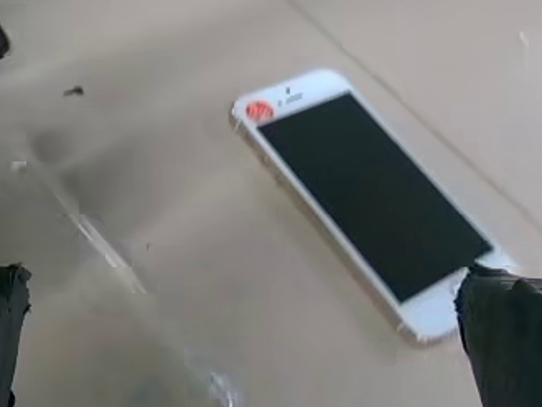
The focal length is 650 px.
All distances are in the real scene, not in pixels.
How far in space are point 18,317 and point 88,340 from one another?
0.305ft

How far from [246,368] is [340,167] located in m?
0.09

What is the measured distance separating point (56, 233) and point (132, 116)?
61 mm

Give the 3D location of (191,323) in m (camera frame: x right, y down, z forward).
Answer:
(-0.024, 0.037, 0.199)

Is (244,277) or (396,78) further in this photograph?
(396,78)

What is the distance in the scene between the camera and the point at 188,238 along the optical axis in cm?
21.8

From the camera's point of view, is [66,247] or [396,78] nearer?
[66,247]

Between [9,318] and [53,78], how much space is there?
0.572 ft

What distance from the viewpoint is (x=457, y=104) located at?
0.29 m

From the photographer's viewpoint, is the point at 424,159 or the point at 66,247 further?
the point at 424,159

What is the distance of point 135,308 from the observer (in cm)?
19.6

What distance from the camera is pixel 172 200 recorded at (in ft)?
0.74

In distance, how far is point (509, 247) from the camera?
0.822 ft

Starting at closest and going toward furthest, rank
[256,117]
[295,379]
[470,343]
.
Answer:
[470,343], [295,379], [256,117]

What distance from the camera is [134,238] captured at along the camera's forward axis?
8.32 inches

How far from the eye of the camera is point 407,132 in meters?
0.28

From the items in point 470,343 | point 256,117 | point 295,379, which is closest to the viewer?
point 470,343

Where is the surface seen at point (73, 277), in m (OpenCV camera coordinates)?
(-0.061, 0.023, 0.196)

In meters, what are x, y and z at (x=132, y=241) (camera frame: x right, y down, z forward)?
(-0.046, 0.012, 0.211)

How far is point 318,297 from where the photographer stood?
0.715ft

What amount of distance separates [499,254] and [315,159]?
2.93 inches

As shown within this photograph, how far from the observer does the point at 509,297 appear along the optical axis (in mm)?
92

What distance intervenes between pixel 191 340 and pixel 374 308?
6.4cm
